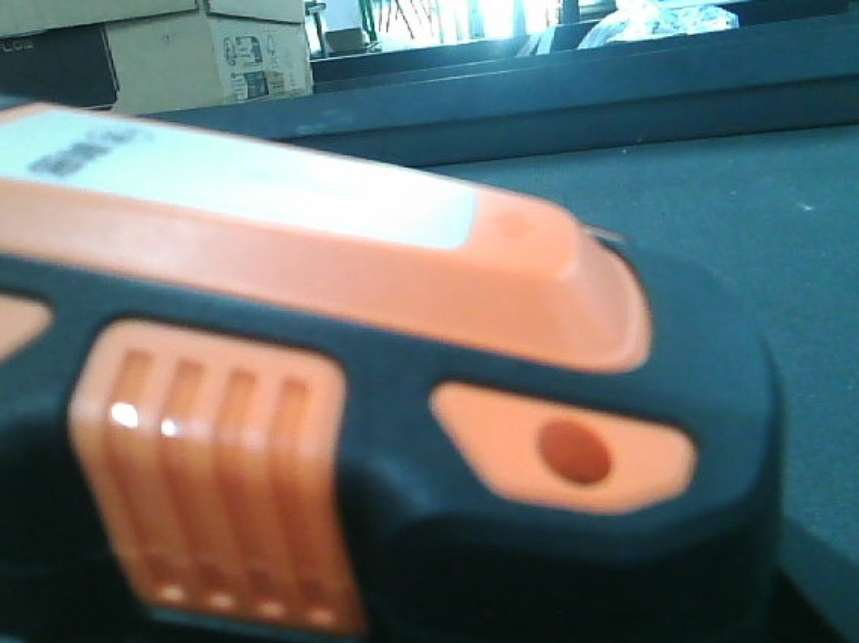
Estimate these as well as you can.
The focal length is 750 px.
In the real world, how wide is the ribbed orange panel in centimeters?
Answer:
Roughly 2.1 centimetres.
